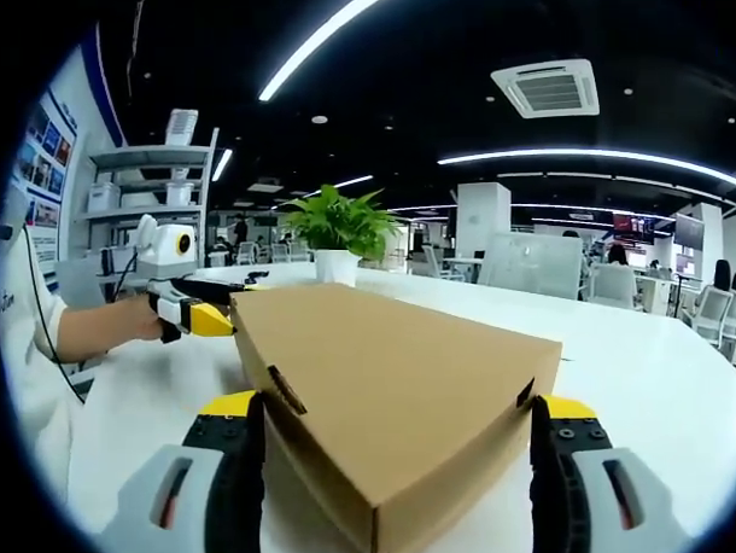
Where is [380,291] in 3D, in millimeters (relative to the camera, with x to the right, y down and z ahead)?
(41, 48, 813)

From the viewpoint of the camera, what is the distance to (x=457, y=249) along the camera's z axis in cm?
511.5

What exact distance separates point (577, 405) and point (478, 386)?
0.048 m

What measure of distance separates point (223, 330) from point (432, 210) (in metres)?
5.766

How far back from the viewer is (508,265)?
0.963 meters

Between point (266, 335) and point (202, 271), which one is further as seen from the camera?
point (202, 271)

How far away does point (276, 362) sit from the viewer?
10.9 centimetres

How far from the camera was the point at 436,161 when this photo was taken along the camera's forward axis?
4148 mm

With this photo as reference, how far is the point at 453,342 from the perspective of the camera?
13.0 cm

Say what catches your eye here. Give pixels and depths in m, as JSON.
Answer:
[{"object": "potted plant", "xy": [336, 231], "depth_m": 0.746}]

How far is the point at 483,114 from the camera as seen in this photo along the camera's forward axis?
238.3 centimetres

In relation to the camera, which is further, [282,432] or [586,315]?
[586,315]

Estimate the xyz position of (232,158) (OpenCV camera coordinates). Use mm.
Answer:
(-2596, -2214, 3929)

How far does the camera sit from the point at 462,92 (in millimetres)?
2065

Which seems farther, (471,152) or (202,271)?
(471,152)

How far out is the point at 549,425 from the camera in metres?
0.062

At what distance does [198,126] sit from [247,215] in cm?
313.6

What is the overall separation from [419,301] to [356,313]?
0.529 meters
